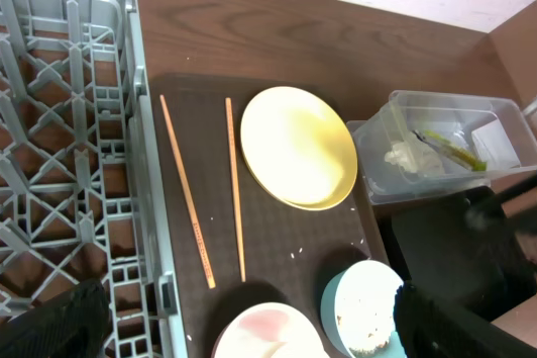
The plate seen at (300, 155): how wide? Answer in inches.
7.3 inches
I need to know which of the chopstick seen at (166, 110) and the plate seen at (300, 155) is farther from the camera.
the plate
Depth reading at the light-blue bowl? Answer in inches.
16.7 inches
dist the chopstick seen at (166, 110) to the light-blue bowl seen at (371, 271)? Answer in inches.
13.1 inches
